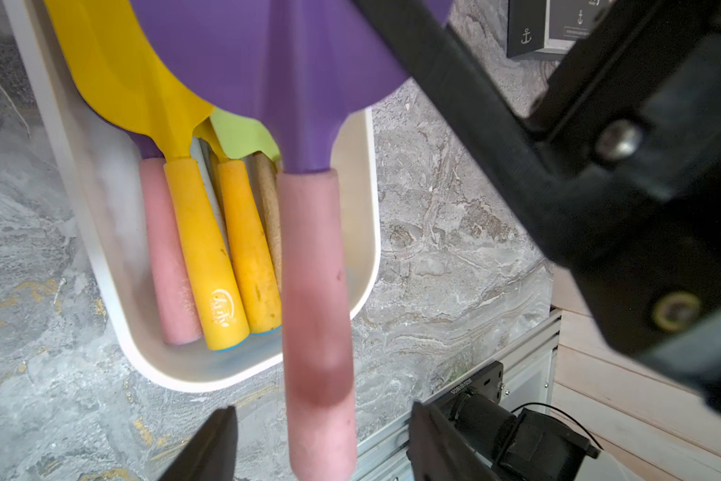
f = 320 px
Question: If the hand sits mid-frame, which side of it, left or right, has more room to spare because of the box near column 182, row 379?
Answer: right

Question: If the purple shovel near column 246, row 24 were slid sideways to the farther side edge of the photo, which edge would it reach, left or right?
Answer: right

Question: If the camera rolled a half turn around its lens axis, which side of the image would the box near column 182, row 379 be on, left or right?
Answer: right

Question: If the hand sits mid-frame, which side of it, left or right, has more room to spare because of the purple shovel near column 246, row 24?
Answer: right

